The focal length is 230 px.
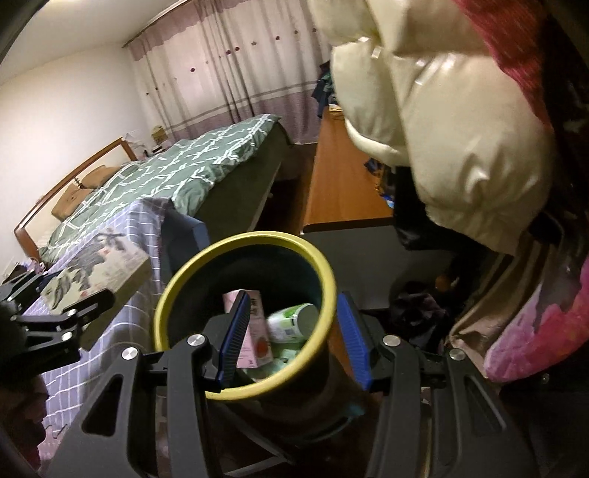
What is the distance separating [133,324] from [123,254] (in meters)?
0.09

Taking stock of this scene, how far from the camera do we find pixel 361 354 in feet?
0.23

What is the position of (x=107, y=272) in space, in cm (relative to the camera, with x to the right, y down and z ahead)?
(-17.4, 3.1, 15.9)

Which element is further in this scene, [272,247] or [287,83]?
[287,83]

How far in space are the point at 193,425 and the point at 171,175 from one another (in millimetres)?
1408

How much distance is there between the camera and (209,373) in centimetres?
6.2

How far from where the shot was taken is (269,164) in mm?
1565

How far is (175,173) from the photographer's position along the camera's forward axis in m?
1.19

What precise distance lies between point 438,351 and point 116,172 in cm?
294.9

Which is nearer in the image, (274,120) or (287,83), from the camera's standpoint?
(274,120)

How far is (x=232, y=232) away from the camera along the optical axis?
3.499 ft

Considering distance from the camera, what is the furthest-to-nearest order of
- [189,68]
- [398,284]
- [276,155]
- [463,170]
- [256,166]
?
[189,68]
[276,155]
[256,166]
[398,284]
[463,170]

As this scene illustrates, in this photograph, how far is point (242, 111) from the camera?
2.55 metres

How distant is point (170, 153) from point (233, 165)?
117.8 cm

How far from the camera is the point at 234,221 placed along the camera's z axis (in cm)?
108.6

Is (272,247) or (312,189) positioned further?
(312,189)

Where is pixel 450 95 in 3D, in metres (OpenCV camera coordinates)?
(0.088, -0.081, 0.087)

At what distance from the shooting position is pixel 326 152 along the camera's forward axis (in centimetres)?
85.6

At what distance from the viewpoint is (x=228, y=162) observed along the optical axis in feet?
3.59

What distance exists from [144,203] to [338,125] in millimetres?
1066

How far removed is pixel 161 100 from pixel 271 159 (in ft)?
7.92

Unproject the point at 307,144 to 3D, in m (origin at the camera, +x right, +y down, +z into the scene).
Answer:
(0.166, -1.179, 2.691)

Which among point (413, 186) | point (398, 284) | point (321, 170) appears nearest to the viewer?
point (413, 186)
